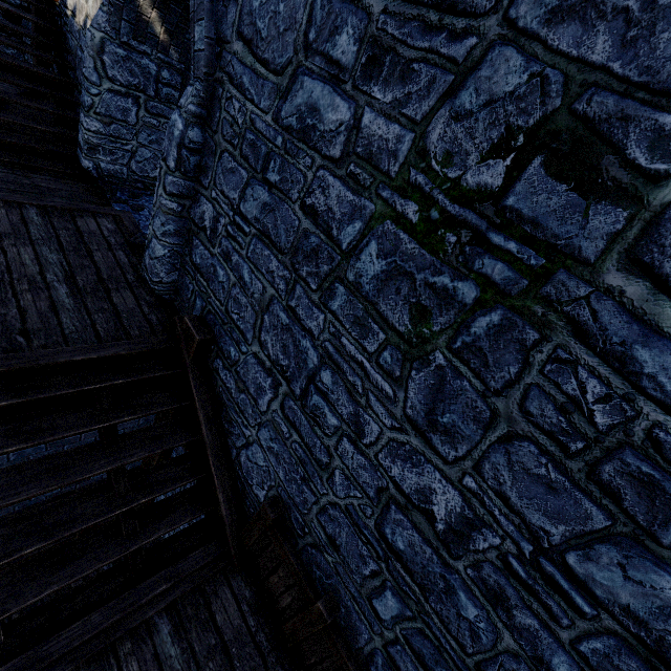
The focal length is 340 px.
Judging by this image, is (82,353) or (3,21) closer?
(82,353)

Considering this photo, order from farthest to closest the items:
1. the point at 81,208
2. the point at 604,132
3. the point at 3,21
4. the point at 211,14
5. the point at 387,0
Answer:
the point at 3,21 → the point at 81,208 → the point at 211,14 → the point at 387,0 → the point at 604,132

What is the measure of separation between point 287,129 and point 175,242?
2.15 metres

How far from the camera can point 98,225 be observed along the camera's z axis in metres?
5.05

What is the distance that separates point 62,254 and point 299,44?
3848 mm

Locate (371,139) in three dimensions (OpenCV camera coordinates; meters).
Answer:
(0.24, -1.27, 2.19)

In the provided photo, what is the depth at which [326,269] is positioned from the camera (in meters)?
2.59

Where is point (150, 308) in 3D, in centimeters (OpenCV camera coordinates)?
(-237, -34, 430)

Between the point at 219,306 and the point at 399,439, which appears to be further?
the point at 219,306

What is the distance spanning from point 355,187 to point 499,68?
0.98 metres

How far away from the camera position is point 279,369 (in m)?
3.13

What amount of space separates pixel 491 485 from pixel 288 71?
325 centimetres

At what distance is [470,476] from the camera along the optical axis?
200 cm

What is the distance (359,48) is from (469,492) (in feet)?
9.44

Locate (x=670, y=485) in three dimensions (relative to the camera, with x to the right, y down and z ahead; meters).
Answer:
(1.41, 0.63, 1.41)

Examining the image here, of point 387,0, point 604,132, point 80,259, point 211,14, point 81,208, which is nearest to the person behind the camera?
point 604,132

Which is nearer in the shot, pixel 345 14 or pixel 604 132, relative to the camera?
pixel 604 132

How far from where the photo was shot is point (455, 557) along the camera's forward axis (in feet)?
6.97

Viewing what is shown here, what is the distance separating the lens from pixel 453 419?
203 cm

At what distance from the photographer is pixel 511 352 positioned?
1.77 meters

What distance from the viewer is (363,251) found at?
233 centimetres

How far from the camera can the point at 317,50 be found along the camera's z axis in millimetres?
2402

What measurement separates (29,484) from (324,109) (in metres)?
3.86
